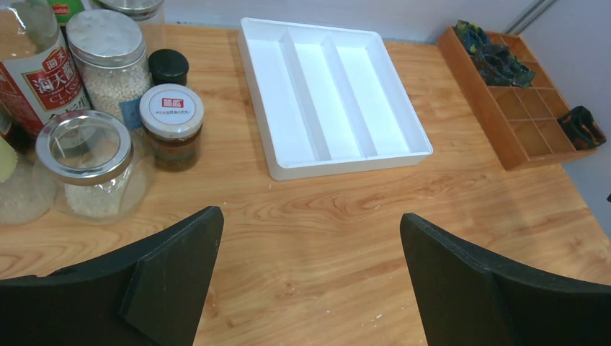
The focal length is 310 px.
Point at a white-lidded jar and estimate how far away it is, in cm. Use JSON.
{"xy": [106, 45], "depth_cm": 26.0}
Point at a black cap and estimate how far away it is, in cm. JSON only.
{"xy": [168, 64], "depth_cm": 32.6}
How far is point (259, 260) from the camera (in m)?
0.374
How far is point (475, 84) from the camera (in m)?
0.654
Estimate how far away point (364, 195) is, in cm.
47.0
